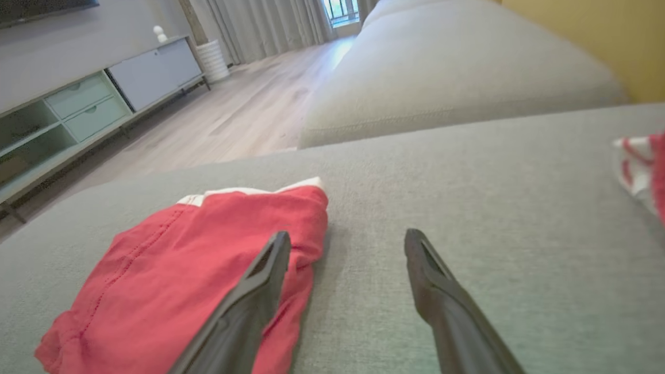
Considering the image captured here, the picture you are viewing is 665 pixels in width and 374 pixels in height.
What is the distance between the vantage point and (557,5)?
680 mm

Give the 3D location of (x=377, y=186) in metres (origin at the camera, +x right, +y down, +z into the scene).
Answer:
(0.040, 0.000, 0.247)

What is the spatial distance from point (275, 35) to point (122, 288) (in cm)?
383.5

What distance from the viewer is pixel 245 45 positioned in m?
3.62

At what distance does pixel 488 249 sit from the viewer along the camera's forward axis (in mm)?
165

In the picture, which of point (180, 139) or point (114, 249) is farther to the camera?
point (180, 139)

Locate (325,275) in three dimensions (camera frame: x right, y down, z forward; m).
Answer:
(-0.005, 0.058, 0.180)

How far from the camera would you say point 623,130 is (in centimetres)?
23.9

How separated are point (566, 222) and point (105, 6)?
3238 millimetres

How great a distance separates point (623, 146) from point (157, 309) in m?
0.30

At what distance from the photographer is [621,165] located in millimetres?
179

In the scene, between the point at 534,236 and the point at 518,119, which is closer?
the point at 534,236

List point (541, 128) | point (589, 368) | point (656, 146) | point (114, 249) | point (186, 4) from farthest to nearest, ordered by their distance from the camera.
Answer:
1. point (186, 4)
2. point (541, 128)
3. point (114, 249)
4. point (656, 146)
5. point (589, 368)

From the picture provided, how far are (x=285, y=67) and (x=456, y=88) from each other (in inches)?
104.84

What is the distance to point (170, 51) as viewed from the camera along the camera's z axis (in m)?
2.47

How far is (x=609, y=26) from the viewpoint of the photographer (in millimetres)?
476

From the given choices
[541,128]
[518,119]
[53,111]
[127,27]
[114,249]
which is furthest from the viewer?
[127,27]

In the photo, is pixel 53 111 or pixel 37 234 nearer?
pixel 37 234

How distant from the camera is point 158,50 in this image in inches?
92.66

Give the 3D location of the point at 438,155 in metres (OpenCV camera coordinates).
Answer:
(0.101, -0.030, 0.270)

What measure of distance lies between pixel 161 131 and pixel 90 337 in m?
2.33

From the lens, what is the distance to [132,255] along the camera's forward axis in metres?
0.20

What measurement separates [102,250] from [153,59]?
8.350ft
